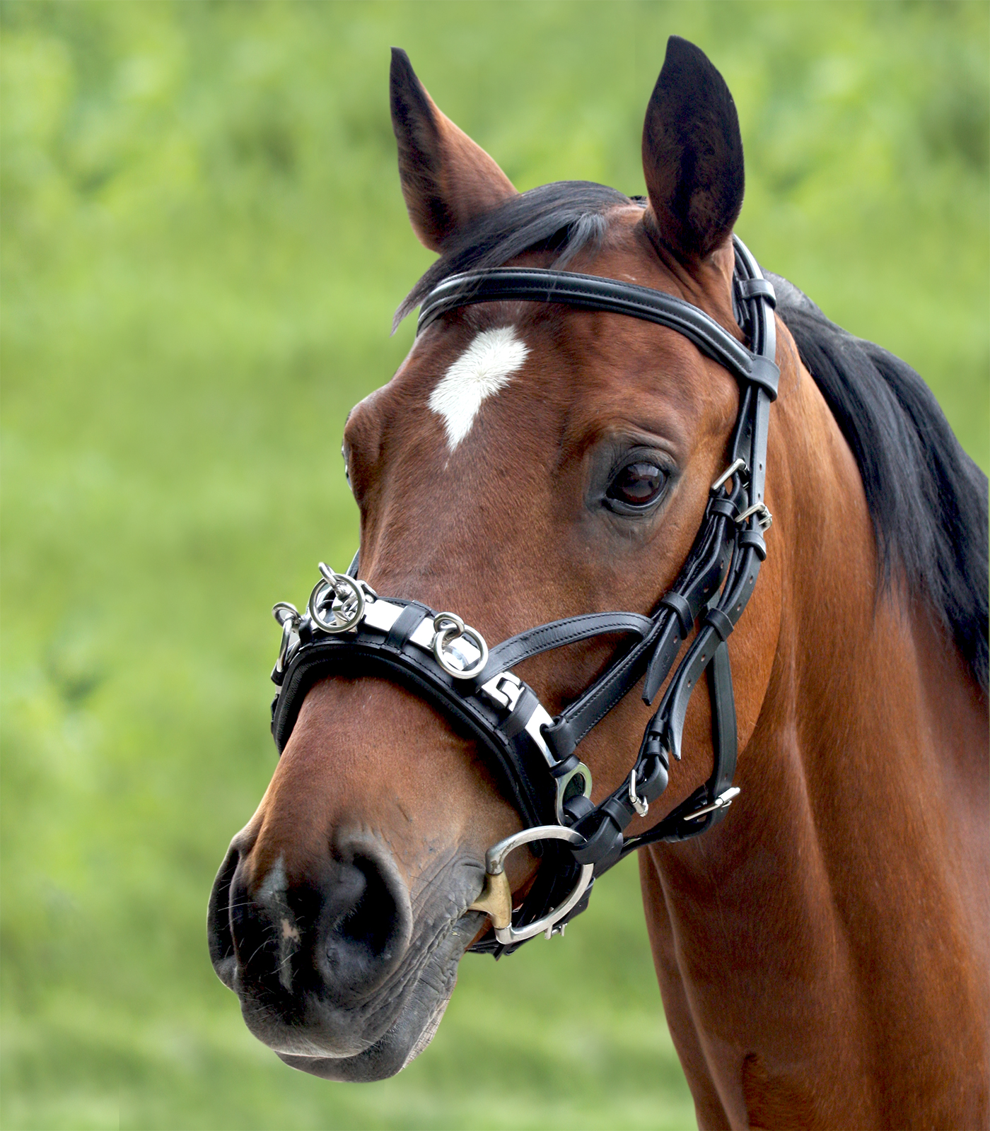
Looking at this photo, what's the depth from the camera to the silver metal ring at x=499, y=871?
~98.3 centimeters

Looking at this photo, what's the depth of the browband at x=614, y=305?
~106.5 centimeters

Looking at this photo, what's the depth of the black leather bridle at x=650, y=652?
~103.2 centimeters

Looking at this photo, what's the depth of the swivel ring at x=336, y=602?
~99.6 centimeters

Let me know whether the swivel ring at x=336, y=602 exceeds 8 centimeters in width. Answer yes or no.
No

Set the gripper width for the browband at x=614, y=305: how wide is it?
~2.0 centimeters

